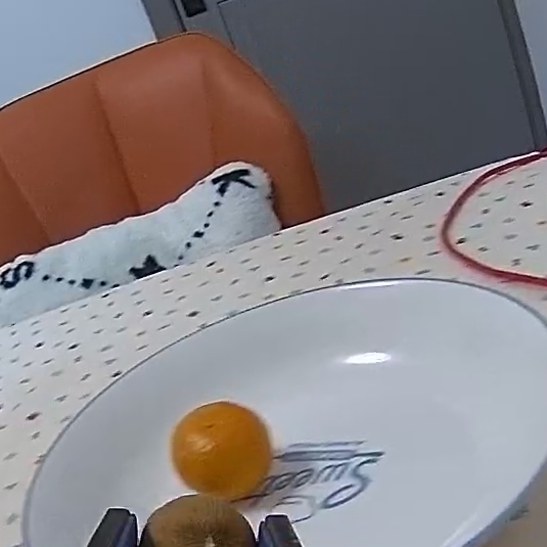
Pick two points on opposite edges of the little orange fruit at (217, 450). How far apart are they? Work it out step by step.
Physical span ≈ 3.8 cm
Opposite edges: (171, 450), (271, 450)
Span in the image = 271 - 171 = 100 px
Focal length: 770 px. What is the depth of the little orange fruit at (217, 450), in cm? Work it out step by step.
Distance = focal length * physical span / span in the image = 770 * 3.8 / 100 = 29.3 cm
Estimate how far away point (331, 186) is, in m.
1.921
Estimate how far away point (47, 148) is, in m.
0.989
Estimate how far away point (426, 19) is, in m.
1.719
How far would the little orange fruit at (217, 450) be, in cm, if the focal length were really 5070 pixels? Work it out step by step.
Distance = focal length * physical span / span in the image = 5070 * 3.8 / 100 = 192.7 cm
